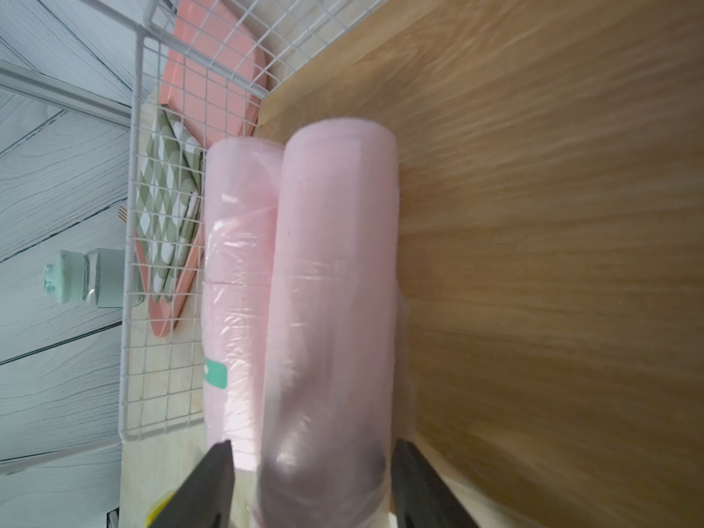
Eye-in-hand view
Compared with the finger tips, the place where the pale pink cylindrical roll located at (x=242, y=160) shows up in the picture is higher.
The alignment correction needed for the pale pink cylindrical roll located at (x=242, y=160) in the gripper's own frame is 1.2in to the left and 3.0in up.
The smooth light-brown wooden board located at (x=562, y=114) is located 4.5in from the end effector's fingertips.
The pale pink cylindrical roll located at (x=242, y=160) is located 4.0in from the end effector's fingertips.
